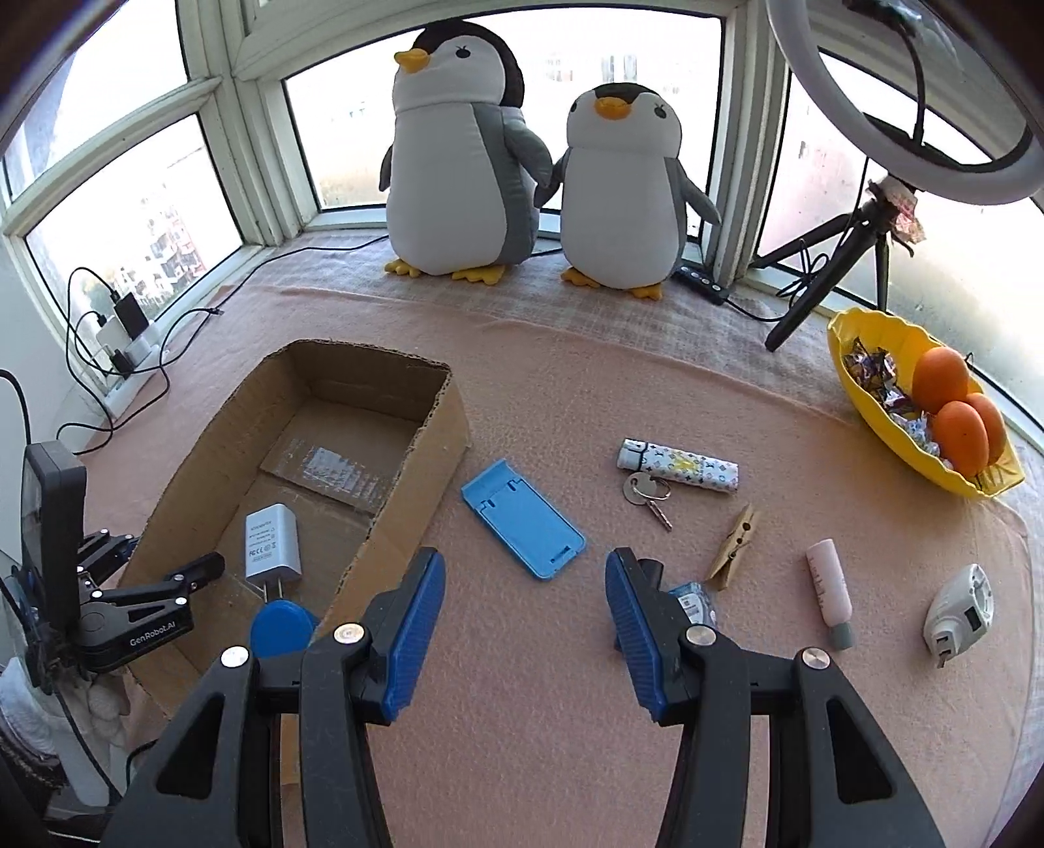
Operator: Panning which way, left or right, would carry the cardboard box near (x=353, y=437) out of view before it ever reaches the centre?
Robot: right
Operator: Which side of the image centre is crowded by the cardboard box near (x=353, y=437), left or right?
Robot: left
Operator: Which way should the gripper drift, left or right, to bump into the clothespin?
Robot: right
